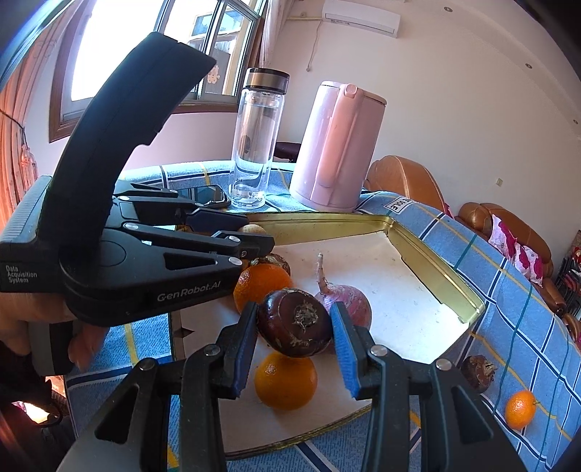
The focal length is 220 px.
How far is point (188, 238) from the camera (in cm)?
9.9
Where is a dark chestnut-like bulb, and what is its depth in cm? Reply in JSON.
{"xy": [295, 323], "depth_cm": 10.1}
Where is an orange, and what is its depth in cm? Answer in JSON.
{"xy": [285, 382], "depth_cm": 10.3}
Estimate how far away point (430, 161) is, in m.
1.95
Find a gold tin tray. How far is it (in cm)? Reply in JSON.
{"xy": [289, 228], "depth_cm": 25.1}
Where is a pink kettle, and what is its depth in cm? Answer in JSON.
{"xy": [340, 139], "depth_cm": 26.8}
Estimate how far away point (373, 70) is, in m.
1.63
